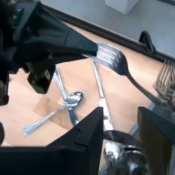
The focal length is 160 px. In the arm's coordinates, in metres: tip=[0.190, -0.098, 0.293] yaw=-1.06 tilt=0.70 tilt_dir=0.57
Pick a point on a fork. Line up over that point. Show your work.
Fork: pixel (109, 57)
Where the gripper would land: (118, 134)
Error right in the image ≈ -0.011 m
Error up in the image ≈ 0.071 m
Image right, in the arm's axes = (cos(yaw), sin(yaw)) = (cos(-1.06), sin(-1.06)) = (0.489, -0.872)
Image up, in the arm's axes = (-sin(yaw), cos(yaw)) = (0.872, 0.489)
Move = error right * image right + error up * image up = -0.011 * (0.489, -0.872) + 0.071 * (0.872, 0.489) = (0.057, 0.044) m
New position = tip + move = (0.190, -0.098) + (0.057, 0.044) = (0.247, -0.054) m
Distance to move = sqrt(0.057^2 + 0.044^2) = 0.072 m
Lined up to begin with (within 0.02 m)? 0.072 >= 0.02, so no
